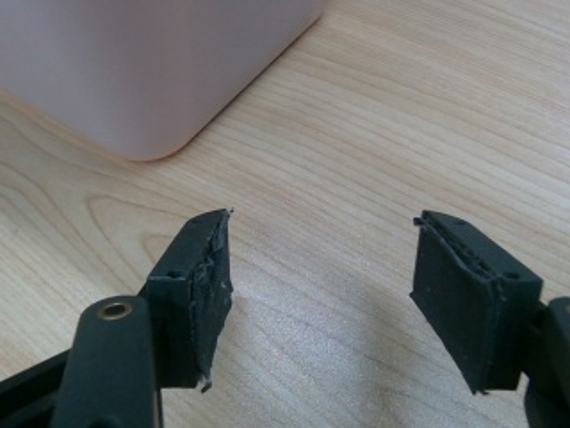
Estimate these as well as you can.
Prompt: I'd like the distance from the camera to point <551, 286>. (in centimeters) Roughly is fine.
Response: I'd say 13 centimetres.

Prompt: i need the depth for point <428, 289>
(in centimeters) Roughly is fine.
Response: Looks like 9 centimetres.

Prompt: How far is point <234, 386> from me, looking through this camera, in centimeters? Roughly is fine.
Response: About 11 centimetres.

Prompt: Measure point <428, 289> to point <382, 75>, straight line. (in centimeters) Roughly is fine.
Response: 12 centimetres

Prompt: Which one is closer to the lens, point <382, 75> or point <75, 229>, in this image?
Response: Closer: point <75, 229>

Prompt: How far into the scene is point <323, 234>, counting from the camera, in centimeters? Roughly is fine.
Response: Its depth is about 14 centimetres.

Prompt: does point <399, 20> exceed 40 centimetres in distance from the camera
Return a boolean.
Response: False

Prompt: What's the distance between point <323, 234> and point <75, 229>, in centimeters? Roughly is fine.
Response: About 9 centimetres.

